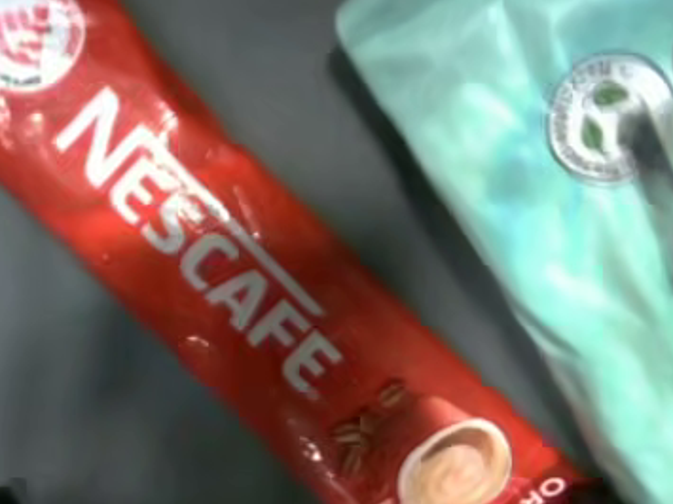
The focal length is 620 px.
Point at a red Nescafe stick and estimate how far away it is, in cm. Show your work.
Location: (243, 323)
Opposite edges: (177, 353), (309, 212)
Apparent span = sqrt((309 - 177)^2 + (353 - 212)^2) = 193 px
Actual span ≈ 3.0 cm
Depth = focal length * actual span / apparent span = 620 * 3.0 / 193 = 9.6 cm
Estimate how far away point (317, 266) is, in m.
0.092
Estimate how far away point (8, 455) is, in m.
0.103
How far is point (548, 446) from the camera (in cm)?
9.4
